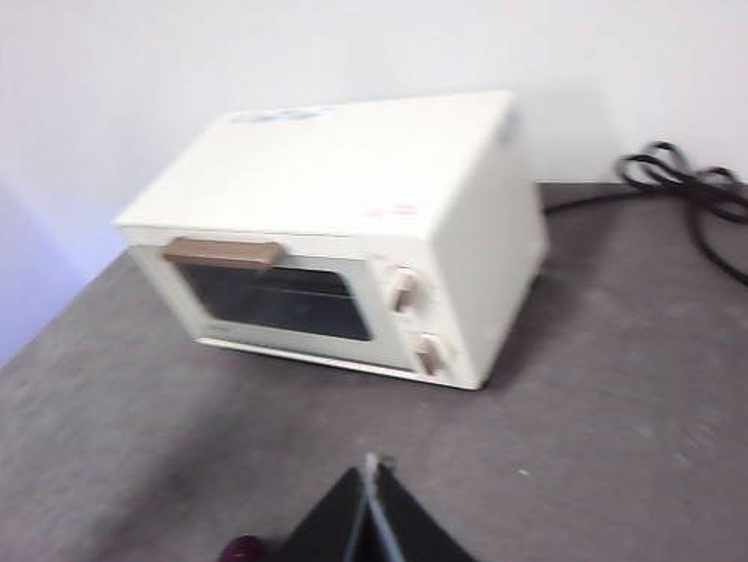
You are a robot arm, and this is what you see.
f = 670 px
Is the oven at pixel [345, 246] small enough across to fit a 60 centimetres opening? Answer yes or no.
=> Yes.
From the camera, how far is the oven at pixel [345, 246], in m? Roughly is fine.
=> Roughly 0.53 metres.
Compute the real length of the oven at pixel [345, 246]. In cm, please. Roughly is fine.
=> Roughly 42 centimetres.
